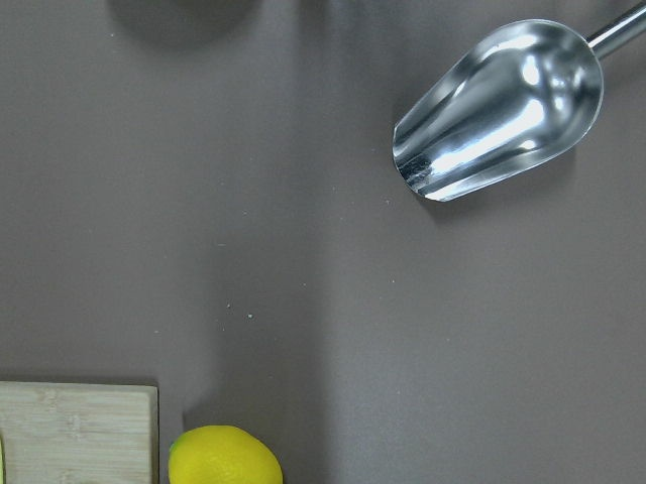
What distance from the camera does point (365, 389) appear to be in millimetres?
370

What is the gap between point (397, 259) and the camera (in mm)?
368

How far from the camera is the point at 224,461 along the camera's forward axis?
1.100 feet

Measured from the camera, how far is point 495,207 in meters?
0.36

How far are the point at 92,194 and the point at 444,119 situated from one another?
0.958 ft

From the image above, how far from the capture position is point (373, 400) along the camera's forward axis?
1.211 feet

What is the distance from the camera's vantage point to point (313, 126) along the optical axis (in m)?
0.38

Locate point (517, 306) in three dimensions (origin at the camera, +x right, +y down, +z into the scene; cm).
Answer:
(14.9, 5.1, 35.9)

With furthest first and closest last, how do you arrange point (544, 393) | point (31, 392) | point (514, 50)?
1. point (31, 392)
2. point (544, 393)
3. point (514, 50)

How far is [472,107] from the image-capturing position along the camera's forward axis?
0.34m

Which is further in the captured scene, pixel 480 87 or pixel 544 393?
pixel 544 393

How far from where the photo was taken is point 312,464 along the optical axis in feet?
1.22

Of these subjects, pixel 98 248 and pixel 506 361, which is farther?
pixel 98 248

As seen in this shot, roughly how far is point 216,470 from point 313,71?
0.31m

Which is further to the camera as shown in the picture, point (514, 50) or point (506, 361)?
point (506, 361)

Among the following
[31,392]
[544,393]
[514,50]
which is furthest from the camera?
[31,392]

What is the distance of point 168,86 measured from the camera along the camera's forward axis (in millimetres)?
387

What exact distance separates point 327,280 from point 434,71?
0.610ft

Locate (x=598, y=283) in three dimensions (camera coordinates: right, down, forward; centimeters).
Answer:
(20.8, 3.3, 35.4)

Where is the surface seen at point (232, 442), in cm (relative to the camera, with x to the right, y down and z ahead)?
(-6.8, 15.0, 34.6)

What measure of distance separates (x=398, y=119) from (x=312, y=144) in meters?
0.07

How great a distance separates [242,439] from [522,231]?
266 millimetres

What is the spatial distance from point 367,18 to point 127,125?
21.6 centimetres
